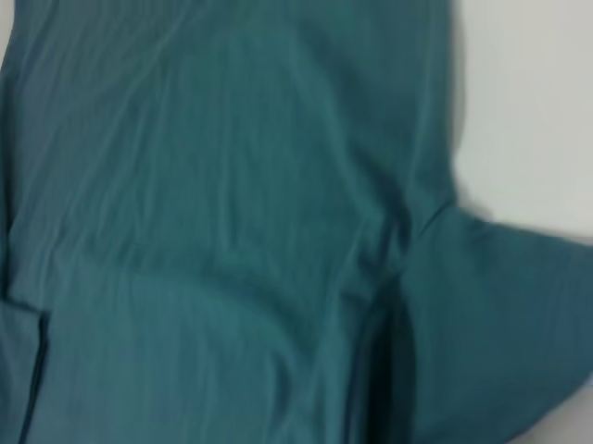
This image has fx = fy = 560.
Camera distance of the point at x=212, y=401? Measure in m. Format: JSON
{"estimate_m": 0.321}
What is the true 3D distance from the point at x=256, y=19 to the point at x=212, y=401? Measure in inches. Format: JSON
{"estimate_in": 10.1}
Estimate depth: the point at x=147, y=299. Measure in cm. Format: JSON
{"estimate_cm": 38.2}
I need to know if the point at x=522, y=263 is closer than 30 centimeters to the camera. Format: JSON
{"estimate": true}
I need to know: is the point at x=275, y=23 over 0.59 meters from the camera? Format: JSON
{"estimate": false}
